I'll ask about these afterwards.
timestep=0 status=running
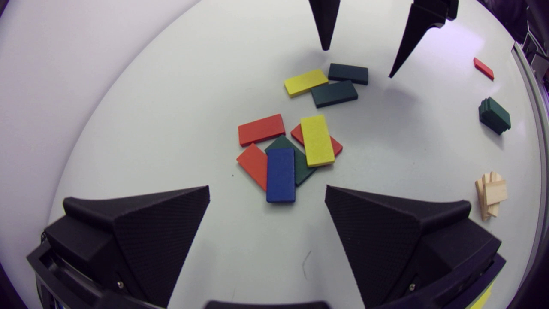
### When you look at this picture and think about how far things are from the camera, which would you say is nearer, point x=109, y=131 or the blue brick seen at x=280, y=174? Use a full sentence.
From the camera's viewpoint, the closer of point x=109, y=131 and the blue brick seen at x=280, y=174 is the blue brick seen at x=280, y=174.

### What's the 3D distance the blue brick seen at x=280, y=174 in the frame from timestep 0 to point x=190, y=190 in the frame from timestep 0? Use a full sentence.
The vector from the blue brick seen at x=280, y=174 in the frame from timestep 0 to point x=190, y=190 in the frame from timestep 0 has a length of 7.1 centimetres.

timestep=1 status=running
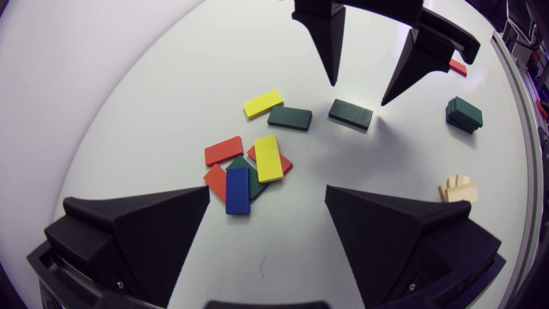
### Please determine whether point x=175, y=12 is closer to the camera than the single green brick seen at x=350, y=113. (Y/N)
N

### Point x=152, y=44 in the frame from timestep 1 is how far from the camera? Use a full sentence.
Point x=152, y=44 in the frame from timestep 1 appears at a camera distance of 48.1 centimetres.

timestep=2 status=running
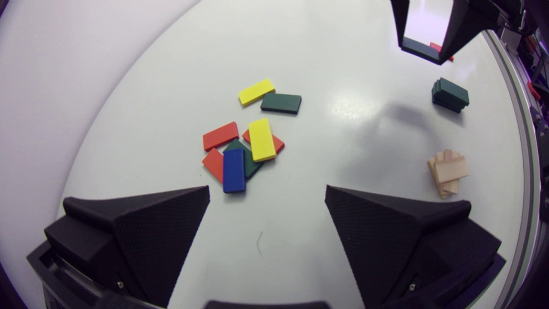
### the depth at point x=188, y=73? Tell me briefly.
Point x=188, y=73 sits 30.4 centimetres from the camera.

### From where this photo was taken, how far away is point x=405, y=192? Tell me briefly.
The distance between the lens and point x=405, y=192 is 13.2 centimetres.

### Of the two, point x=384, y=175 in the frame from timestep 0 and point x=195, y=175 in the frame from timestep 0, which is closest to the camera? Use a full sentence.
Measured from the camera, the closer of point x=384, y=175 in the frame from timestep 0 and point x=195, y=175 in the frame from timestep 0 is point x=384, y=175 in the frame from timestep 0.

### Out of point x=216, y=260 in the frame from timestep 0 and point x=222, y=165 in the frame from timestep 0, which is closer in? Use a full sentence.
Between point x=222, y=165 in the frame from timestep 0 and point x=216, y=260 in the frame from timestep 0, the nearer to the camera turns out to be point x=216, y=260 in the frame from timestep 0.

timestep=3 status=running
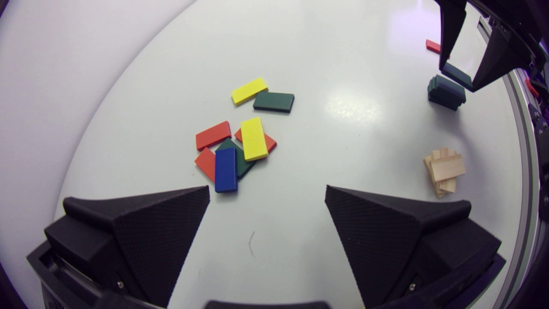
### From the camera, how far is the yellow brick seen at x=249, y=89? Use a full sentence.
The distance from the camera to the yellow brick seen at x=249, y=89 is 22.3 centimetres.

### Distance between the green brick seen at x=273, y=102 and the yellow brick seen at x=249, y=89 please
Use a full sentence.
As the crow flies, the green brick seen at x=273, y=102 to the yellow brick seen at x=249, y=89 is 3.8 centimetres.

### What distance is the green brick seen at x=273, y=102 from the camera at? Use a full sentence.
The scene depth at the green brick seen at x=273, y=102 is 20.4 centimetres.

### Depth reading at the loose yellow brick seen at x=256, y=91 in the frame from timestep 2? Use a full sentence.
From where the picture was taken, the loose yellow brick seen at x=256, y=91 in the frame from timestep 2 is about 22.4 centimetres away.

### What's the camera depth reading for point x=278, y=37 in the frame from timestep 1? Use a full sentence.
Relative to the camera, point x=278, y=37 in the frame from timestep 1 sits at a depth of 27.8 centimetres.

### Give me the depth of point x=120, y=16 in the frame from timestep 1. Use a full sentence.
The camera's distance to point x=120, y=16 in the frame from timestep 1 comes out to 34.5 centimetres.

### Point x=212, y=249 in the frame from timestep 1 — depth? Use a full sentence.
The camera sees point x=212, y=249 in the frame from timestep 1 at a depth of 15.4 centimetres.

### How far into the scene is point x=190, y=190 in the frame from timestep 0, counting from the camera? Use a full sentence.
The scene depth at point x=190, y=190 in the frame from timestep 0 is 9.2 centimetres.

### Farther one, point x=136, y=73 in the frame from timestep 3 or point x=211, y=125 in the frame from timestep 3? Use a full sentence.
Comparing point x=211, y=125 in the frame from timestep 3 and point x=136, y=73 in the frame from timestep 3, the more distant object is point x=136, y=73 in the frame from timestep 3.

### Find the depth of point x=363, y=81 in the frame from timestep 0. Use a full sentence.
In camera coordinates, point x=363, y=81 in the frame from timestep 0 has a depth of 16.9 centimetres.

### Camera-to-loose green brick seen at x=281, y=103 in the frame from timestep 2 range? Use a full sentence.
The loose green brick seen at x=281, y=103 in the frame from timestep 2 has a depth from the camera of 20.5 centimetres.

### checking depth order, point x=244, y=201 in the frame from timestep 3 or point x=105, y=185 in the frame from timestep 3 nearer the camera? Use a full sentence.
Of point x=244, y=201 in the frame from timestep 3 and point x=105, y=185 in the frame from timestep 3, the one in front from the camera's view is point x=244, y=201 in the frame from timestep 3.

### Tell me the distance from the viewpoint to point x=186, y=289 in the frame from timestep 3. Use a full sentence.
Along the camera's viewing axis, point x=186, y=289 in the frame from timestep 3 is 13.7 centimetres out.

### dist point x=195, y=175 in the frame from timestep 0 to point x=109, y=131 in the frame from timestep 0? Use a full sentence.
The distance of point x=195, y=175 in the frame from timestep 0 from point x=109, y=131 in the frame from timestep 0 is about 24.7 centimetres.

